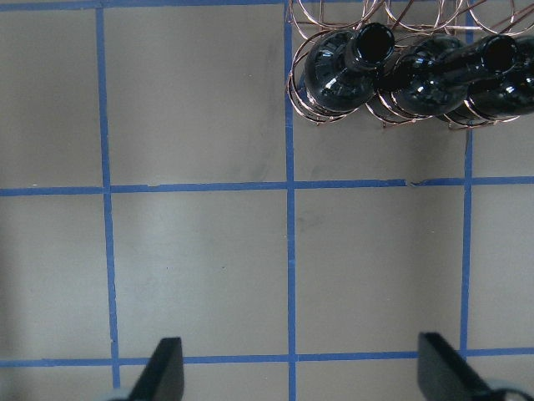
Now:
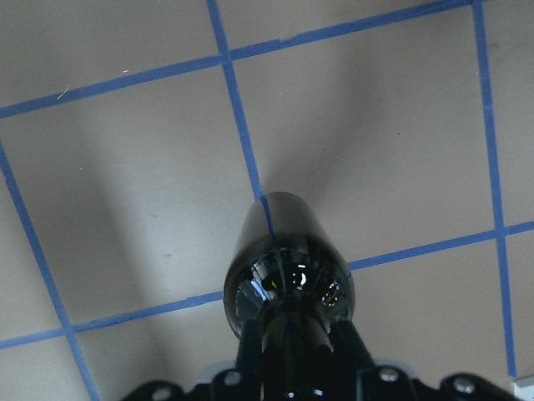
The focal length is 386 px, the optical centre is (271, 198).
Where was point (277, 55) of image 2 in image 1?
[143, 195]
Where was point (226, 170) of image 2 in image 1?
[91, 268]
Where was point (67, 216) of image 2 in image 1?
out of view
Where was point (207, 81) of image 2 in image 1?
[90, 202]
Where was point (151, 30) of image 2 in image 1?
[58, 161]
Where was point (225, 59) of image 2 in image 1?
[106, 191]
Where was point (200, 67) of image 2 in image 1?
[88, 192]
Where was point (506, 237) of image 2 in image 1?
[296, 363]
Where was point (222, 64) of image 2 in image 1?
[103, 194]
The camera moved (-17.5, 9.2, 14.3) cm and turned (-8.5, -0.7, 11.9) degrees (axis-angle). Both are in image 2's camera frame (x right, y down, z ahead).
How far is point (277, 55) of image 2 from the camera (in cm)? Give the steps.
In image 1: (143, 195)
Lens distortion: small
Without the rotation = (143, 195) rotated by (8.5, 0.7, -11.9) degrees = (143, 164)
Parallax in x = 143 - 277 = -134 px
Pixels from centre = 143 - 271 = -128 px
Depth = (focal length * move right - pixels from centre * move ahead) / parallax = (386 * (-17.5) - (-128) * 14.3) / (-134) = (-6755 - (-1830.4)) / (-134) = -4924.6 / (-134) = 36.8 cm
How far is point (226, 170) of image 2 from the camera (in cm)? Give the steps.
In image 1: (91, 268)
Lens distortion: small
Without the rotation = (91, 268) rotated by (8.5, 0.7, -11.9) degrees = (113, 244)
Parallax in x = 113 - 226 = -113 px
Pixels from centre = 113 - 271 = -158 px
Depth = (focal length * move right - pixels from centre * move ahead) / parallax = (386 * (-17.5) - (-158) * 14.3) / (-113) = (-6755 - (-2259.4)) / (-113) = -4495.6 / (-113) = 39.8 cm
